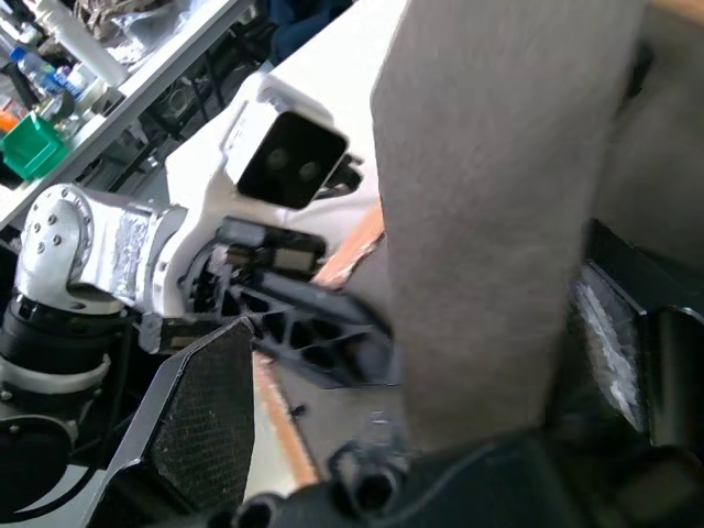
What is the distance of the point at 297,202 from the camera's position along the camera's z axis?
186mm

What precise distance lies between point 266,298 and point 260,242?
0.033 m

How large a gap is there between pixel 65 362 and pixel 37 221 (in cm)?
8.6

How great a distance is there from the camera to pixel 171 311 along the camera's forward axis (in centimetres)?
18.0

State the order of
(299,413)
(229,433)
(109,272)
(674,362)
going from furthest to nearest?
1. (109,272)
2. (299,413)
3. (229,433)
4. (674,362)

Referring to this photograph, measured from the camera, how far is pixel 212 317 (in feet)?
0.586

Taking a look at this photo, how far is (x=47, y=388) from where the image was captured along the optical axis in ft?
0.852

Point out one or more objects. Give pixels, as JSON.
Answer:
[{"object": "grey stand", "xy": [494, 220]}]

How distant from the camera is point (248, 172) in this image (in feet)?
0.545

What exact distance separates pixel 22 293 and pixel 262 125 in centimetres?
18.7

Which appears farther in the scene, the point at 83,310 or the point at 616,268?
the point at 83,310

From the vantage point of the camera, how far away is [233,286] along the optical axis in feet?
0.560

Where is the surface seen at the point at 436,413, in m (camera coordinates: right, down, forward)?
(0.019, 0.031, 0.089)

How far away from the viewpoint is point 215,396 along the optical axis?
85mm

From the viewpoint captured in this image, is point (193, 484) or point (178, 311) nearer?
point (193, 484)

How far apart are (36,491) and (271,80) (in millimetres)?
285

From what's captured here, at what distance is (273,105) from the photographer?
0.155 metres

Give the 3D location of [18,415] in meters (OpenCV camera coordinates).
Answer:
(-0.194, 0.090, 0.253)
